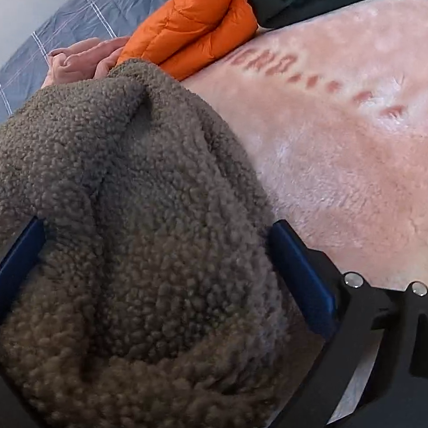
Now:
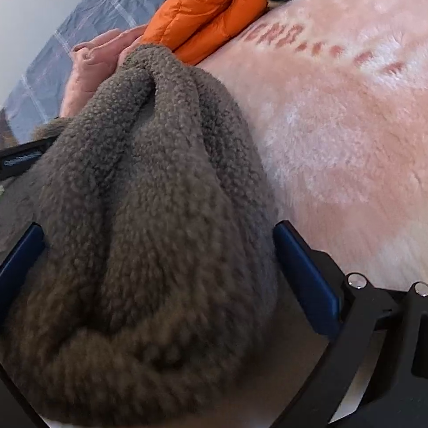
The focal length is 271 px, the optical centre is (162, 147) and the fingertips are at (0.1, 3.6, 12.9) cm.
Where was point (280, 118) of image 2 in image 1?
[270, 152]
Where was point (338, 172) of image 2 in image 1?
[332, 215]
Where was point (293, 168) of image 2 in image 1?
[282, 207]
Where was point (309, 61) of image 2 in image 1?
[302, 94]
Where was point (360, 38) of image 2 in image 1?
[359, 76]
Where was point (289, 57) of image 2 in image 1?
[280, 88]
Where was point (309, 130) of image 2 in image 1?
[301, 168]
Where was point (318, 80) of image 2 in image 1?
[312, 115]
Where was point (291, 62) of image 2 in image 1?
[282, 93]
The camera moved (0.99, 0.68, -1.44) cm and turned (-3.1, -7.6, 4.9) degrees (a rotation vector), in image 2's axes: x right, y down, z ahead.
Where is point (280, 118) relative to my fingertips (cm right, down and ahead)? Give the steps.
Same point in image 1: (270, 152)
Lens distortion: too large to triangulate
Depth by eye ~ 16.3 cm
Right of the camera ~ 7.7 cm
Down from the camera ~ -1.8 cm
Offset = (right, down, depth) - fingertips = (7.7, -1.8, 16.3) - (0.1, 3.6, 12.9) = (7.6, -5.4, 3.4) cm
Would closing now pinch that exact spot? no
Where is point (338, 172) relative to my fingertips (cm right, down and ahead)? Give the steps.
Same point in image 1: (332, 215)
Lens distortion: large, but it has little effect on this depth
With the camera's turn undone = (332, 215) rotated by (3.1, 7.6, -4.9) degrees = (390, 188)
Disparity in x = 390 - 338 = 52 px
Pixels from centre = 390 - 162 = 228 px
Depth = (focal length * move right - pixels from centre * move ahead) / disparity = (271 * 0.99 - 228 * (-1.44)) / 52 = (268.29 - (-328.32)) / 52 = 596.61 / 52 = 11.5 cm
Right of the camera ~ 8.9 cm
Down from the camera ~ 1.3 cm
Offset = (right, down, depth) - fingertips = (8.9, 1.3, 11.5) - (0.1, 3.6, 12.9) = (8.8, -2.3, -1.4) cm
Would closing now pinch that exact spot? no
